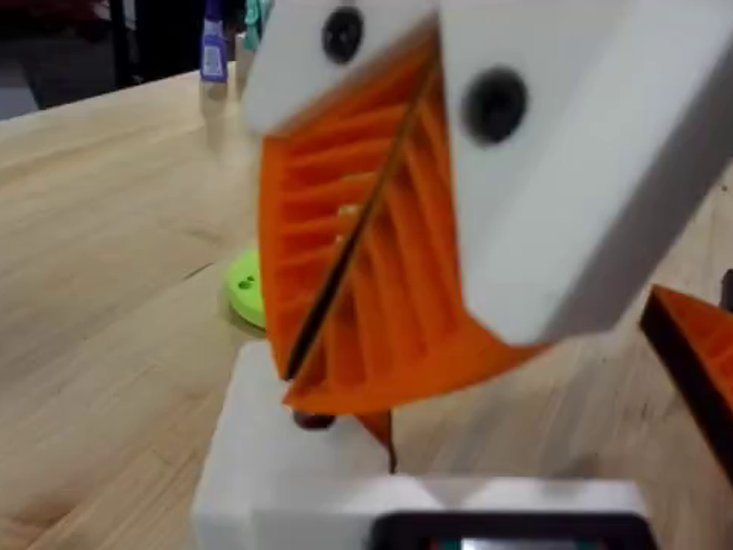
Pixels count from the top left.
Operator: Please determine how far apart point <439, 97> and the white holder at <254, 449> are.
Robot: roughly 8.1 cm
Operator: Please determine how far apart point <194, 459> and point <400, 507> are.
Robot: roughly 24.2 cm
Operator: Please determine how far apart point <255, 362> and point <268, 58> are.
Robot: roughly 7.6 cm
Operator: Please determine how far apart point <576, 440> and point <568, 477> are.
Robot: roughly 3.1 cm
